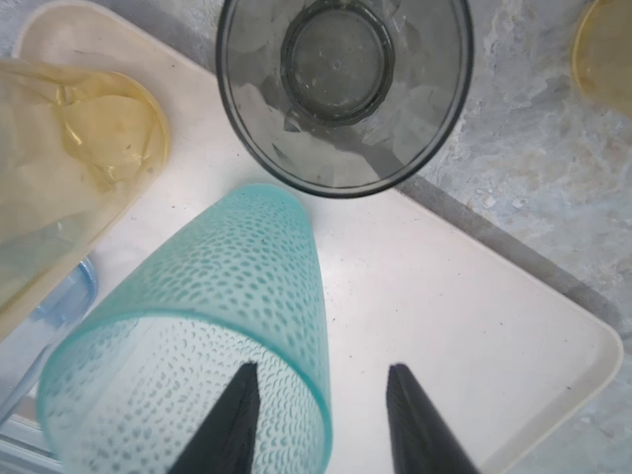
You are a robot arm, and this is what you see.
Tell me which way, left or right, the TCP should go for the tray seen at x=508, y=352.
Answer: right
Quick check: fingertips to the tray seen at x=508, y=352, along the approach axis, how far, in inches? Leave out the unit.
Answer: 3.8
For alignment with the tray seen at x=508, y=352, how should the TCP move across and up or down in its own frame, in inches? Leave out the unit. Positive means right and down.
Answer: 4.8, 4.2
